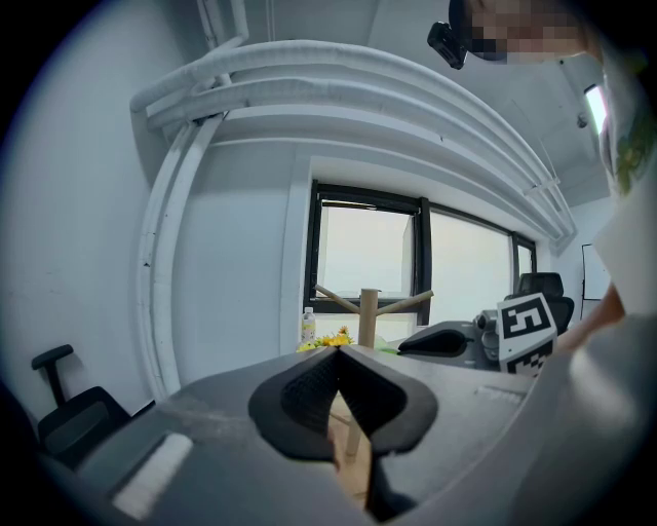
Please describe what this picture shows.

A wide-angle view from a gripper with dark jaws shows a wooden stand with angled pegs, yellow flowers, a second gripper device bearing black-and-white markers, and a partly visible person in a white room with windows and overhead pipes.

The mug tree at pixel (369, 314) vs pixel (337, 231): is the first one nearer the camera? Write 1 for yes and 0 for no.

1

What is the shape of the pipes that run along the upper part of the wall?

Long and cylindrical

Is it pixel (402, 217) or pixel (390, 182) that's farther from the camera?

Pixel (402, 217)

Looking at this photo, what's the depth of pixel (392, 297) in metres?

~1.147m

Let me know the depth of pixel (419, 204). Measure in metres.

~1.140m

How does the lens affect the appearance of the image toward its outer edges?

The image shows strong wide-angle distortion, with curved lines and dark corners.

